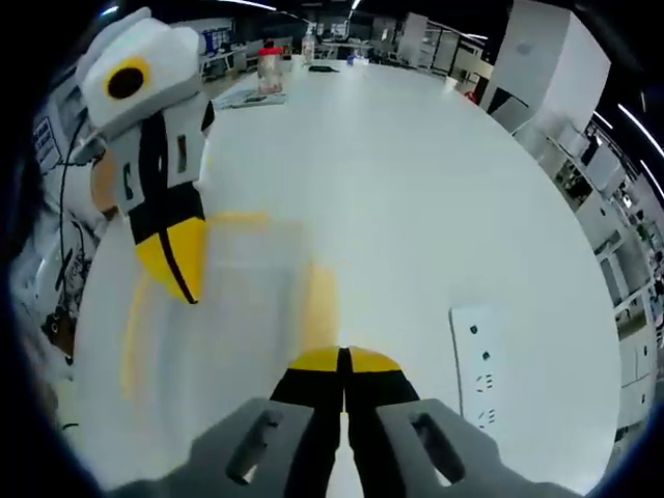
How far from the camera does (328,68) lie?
2.506 feet

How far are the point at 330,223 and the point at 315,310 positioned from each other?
4.18 inches

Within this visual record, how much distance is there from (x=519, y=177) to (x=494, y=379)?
19.73 inches

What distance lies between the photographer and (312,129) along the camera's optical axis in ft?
1.27

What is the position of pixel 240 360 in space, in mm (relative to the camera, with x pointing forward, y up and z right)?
(165, -97, -94)

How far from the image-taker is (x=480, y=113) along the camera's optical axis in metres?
0.71

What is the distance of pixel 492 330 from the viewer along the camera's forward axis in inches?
7.73

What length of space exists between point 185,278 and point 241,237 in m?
0.14

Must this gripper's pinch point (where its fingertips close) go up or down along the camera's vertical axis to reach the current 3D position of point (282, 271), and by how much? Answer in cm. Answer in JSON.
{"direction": "up", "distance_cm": 3.6}

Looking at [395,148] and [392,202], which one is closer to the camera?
[392,202]

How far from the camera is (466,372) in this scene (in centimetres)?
17.0

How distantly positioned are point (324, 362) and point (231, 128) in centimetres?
50.6

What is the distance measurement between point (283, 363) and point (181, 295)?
0.11m

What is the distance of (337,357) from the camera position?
9.7 cm

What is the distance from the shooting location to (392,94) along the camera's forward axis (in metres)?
0.60

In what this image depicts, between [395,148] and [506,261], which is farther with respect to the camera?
[395,148]

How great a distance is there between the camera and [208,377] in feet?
0.49

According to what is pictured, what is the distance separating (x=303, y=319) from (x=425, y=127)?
524 mm

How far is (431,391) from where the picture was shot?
162 millimetres

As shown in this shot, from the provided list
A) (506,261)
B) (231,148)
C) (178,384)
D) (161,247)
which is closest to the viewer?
(161,247)

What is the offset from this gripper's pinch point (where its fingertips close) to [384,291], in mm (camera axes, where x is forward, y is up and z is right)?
(89, 17, 30)

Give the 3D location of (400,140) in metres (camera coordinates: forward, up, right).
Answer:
(0.394, 0.228, 0.116)

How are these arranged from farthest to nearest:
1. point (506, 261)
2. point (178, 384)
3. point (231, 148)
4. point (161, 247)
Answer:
point (231, 148)
point (506, 261)
point (178, 384)
point (161, 247)

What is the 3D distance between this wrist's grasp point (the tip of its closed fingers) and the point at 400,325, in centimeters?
8.4

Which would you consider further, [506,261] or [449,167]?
[449,167]

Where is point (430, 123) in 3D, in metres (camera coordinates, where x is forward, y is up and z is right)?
(0.478, 0.343, 0.230)

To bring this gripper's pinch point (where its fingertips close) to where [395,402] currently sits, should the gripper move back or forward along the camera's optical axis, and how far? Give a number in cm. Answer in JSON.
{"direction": "back", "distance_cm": 7.0}
